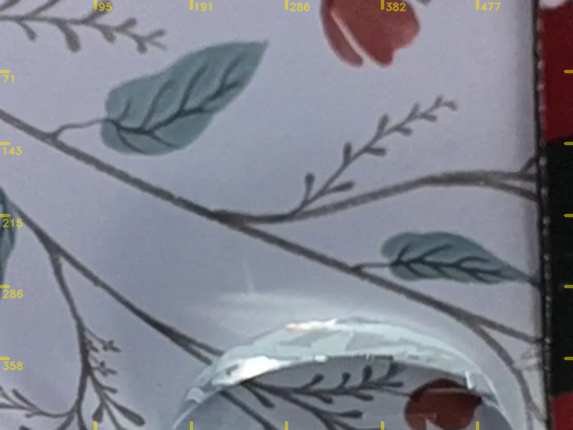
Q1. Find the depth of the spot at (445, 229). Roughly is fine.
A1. ~71 mm

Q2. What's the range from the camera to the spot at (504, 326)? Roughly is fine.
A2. ~76 mm

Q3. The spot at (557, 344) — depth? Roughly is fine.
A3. ~75 mm

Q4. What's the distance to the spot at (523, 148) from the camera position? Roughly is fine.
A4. ~66 mm

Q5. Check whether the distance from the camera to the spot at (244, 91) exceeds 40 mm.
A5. yes

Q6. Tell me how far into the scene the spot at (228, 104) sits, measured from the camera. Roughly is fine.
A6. ~68 mm

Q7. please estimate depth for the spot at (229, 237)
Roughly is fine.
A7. ~74 mm

